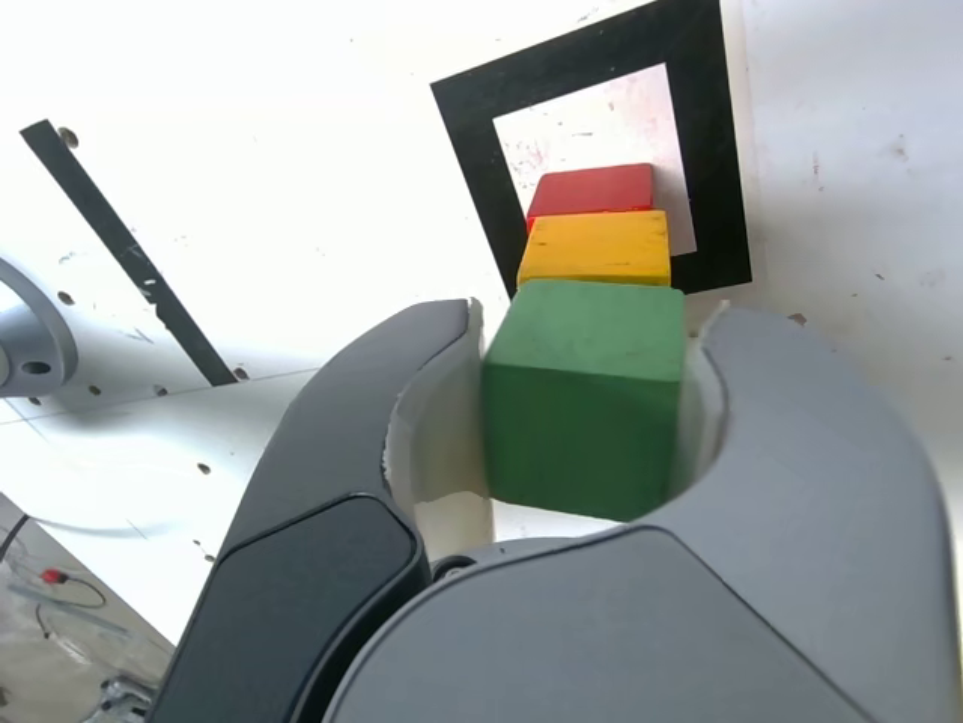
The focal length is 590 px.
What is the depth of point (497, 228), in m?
0.240
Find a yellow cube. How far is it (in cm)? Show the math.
Location: (580, 247)
Opposite edges: (527, 248), (668, 248)
Span in pixels = 668 - 527 = 141 px
True span: about 3.7 cm
Depth = focal length * true span / span in pixels = 590 * 3.7 / 141 = 15.5 cm
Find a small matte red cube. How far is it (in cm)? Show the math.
Location: (613, 189)
Opposite edges: (531, 203), (652, 182)
Span in pixels = sqrt((652 - 531)^2 + (203 - 182)^2) = 123 px
True span: about 4.1 cm
Depth = focal length * true span / span in pixels = 590 * 4.1 / 123 = 19.7 cm
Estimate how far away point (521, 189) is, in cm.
22.8
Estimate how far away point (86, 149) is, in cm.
26.0
